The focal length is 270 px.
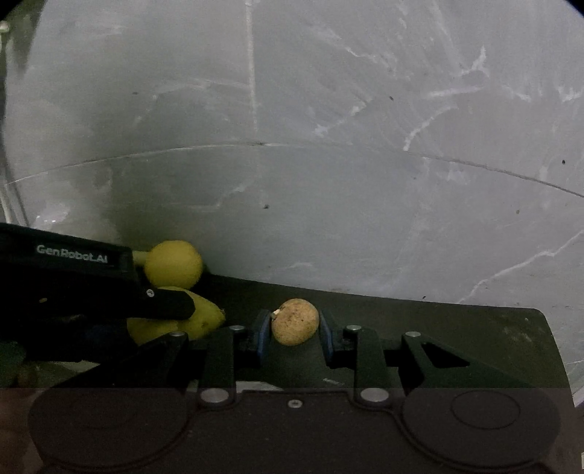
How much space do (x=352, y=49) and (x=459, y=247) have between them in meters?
0.176

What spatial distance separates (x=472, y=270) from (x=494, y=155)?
0.106m

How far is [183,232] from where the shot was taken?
10.48 inches

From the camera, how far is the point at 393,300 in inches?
9.63

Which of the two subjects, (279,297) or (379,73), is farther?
(279,297)

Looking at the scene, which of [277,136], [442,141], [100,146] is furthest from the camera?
[100,146]

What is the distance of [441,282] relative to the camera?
0.726 feet

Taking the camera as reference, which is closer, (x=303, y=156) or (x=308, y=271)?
(x=303, y=156)

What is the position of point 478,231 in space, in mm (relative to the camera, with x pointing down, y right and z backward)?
(-12, 157, -185)

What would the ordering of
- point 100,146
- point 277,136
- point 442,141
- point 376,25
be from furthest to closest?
1. point 100,146
2. point 277,136
3. point 442,141
4. point 376,25

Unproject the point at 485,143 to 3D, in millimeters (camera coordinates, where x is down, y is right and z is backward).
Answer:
(-74, 141, -147)

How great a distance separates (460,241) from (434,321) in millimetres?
78

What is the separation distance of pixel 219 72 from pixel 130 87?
94 millimetres

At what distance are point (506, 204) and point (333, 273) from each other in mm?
167

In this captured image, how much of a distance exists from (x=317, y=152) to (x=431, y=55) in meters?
0.111

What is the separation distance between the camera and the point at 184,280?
243 mm

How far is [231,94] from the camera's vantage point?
17.7cm

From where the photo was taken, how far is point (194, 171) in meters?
0.222

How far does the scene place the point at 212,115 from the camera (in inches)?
7.45

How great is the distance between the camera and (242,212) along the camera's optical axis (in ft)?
0.770

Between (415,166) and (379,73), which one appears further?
(415,166)

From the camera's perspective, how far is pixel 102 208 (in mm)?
276

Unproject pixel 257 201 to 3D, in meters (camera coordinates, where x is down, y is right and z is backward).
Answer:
(-0.038, -0.026, -0.225)
